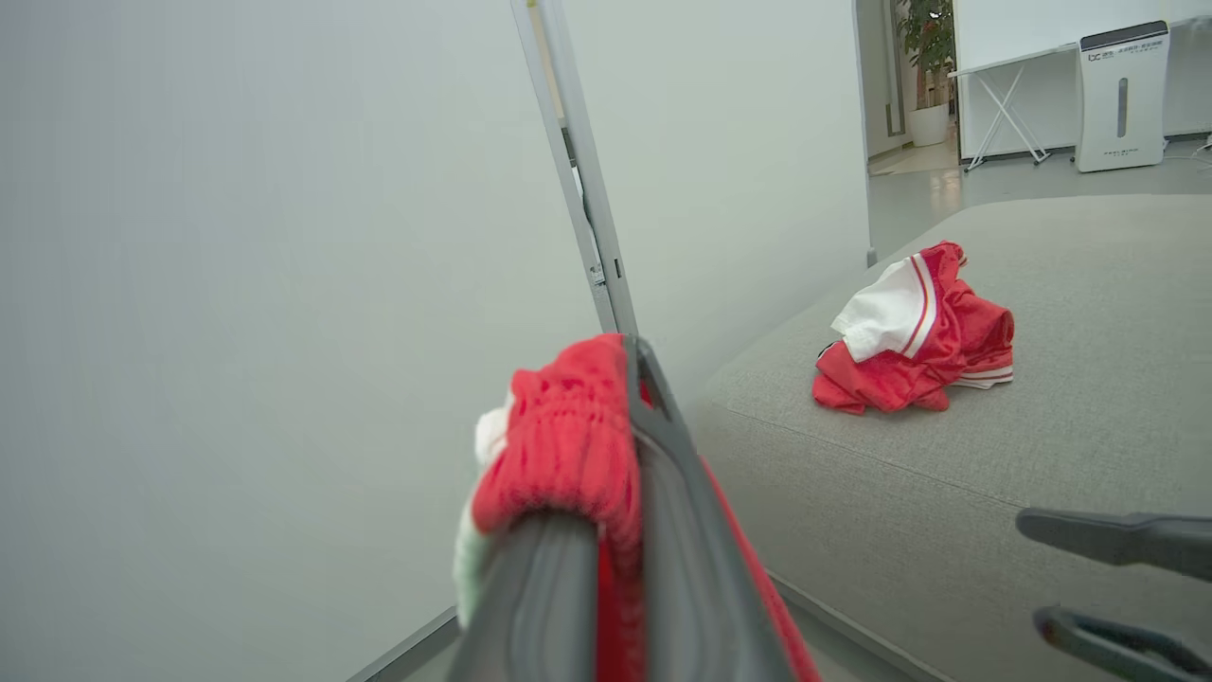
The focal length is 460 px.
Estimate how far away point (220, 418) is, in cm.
53.6
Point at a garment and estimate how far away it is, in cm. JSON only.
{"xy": [928, 334], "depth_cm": 45.5}
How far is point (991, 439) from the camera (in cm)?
40.9
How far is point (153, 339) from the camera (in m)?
0.492
